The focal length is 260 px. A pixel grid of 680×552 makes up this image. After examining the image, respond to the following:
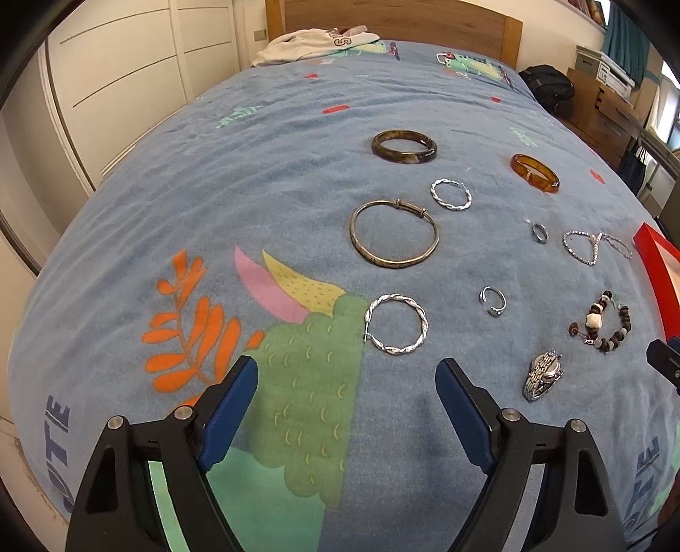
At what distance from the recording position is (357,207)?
20.7 centimetres

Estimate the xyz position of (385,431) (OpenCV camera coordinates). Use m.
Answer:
(0.021, 0.074, 0.121)

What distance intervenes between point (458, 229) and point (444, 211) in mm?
22

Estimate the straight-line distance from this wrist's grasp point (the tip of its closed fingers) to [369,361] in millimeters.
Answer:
19

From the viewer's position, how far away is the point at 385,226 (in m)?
0.20

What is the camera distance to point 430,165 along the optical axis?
9.65 inches

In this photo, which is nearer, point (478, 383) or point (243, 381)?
point (243, 381)

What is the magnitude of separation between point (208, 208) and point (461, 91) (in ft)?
2.31

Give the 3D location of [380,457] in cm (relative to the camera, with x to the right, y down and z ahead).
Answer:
(1.8, 8.6, 11.3)

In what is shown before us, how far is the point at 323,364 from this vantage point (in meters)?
0.14

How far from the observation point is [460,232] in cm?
19.3

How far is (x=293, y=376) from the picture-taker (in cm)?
13.7

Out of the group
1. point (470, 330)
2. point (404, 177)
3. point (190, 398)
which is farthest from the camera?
point (404, 177)

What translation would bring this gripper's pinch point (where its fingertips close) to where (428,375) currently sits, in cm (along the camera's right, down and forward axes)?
(4.7, 1.4, 0.7)

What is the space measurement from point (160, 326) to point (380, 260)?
0.549 feet

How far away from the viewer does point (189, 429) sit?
0.06 m

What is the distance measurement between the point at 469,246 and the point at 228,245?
0.19m

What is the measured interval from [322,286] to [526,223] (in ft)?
0.65

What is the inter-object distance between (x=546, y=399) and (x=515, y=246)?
0.13 meters

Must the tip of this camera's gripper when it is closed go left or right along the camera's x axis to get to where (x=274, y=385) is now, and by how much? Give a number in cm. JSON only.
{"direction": "left", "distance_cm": 3.9}

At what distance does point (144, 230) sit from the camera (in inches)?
8.17

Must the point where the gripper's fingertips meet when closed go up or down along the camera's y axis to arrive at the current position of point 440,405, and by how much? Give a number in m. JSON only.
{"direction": "down", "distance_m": 0.029}

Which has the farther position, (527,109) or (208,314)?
(527,109)

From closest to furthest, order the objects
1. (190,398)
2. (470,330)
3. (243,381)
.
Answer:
(243,381) → (190,398) → (470,330)

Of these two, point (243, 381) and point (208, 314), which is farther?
point (208, 314)

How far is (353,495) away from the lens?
4.01 inches

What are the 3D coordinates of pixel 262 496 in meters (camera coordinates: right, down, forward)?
(-0.044, 0.109, 0.100)
